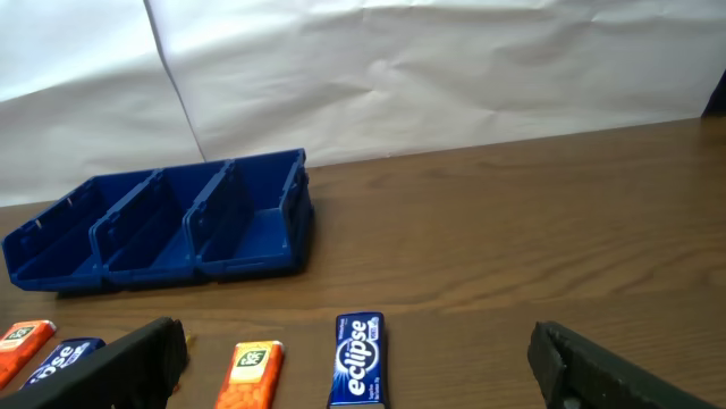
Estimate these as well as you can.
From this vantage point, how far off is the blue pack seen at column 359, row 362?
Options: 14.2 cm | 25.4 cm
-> 25.4 cm
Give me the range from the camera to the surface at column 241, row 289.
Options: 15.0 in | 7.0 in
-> 15.0 in
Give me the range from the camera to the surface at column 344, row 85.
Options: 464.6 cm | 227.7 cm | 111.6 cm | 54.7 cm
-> 54.7 cm
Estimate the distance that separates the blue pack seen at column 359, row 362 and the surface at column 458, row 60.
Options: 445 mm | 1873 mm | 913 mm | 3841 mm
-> 445 mm
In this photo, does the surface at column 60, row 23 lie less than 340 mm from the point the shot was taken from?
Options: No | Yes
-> No
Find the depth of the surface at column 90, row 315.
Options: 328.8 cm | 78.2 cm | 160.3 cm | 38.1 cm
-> 38.1 cm
